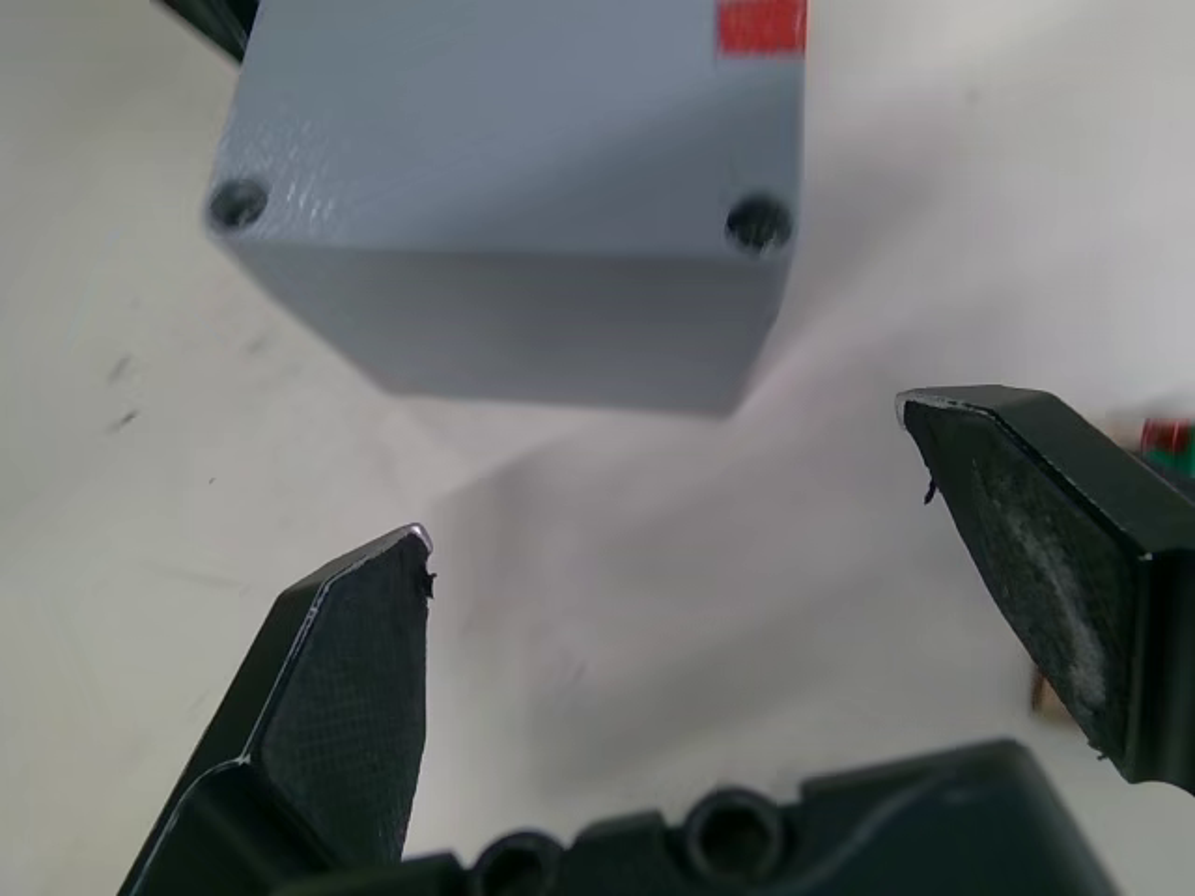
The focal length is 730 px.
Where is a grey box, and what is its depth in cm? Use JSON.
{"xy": [514, 196], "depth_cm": 8.0}
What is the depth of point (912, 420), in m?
0.101
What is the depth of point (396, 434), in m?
0.125
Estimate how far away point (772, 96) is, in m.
0.080
